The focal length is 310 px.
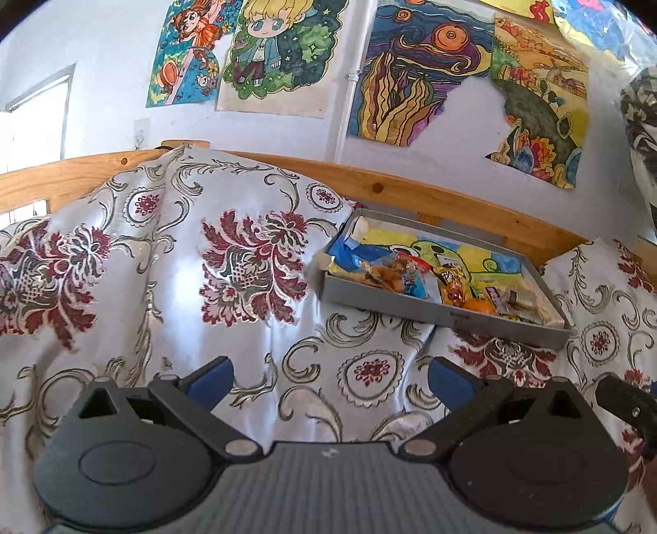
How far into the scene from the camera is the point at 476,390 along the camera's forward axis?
9.0 cm

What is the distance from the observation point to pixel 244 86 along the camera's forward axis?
559mm

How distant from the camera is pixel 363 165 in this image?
59.2 cm

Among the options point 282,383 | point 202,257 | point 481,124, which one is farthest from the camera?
point 481,124

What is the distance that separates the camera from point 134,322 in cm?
25.1

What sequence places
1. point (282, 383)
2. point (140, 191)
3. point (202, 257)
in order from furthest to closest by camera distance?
point (140, 191) > point (202, 257) > point (282, 383)

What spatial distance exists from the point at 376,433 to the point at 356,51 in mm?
666

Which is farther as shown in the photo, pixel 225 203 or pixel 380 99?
pixel 380 99

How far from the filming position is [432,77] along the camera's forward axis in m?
0.49

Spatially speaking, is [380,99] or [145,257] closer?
[145,257]

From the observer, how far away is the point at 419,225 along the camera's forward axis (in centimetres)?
55.3

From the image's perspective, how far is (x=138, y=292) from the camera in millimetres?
280

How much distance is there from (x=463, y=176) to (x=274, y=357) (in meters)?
0.52

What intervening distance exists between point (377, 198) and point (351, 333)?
296 mm

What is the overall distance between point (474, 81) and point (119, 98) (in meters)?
0.94

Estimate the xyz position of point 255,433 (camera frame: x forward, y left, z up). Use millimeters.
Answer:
(239, 67, -131)

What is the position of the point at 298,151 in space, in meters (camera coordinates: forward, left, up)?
(0.604, 0.070, 0.285)

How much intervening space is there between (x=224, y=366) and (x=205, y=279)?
0.21m

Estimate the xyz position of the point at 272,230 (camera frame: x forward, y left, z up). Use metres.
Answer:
(0.393, 0.078, 0.072)

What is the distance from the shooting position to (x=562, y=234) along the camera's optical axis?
1.613ft

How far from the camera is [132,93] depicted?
0.59 metres

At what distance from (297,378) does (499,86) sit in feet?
2.17

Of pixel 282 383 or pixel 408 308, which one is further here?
pixel 408 308
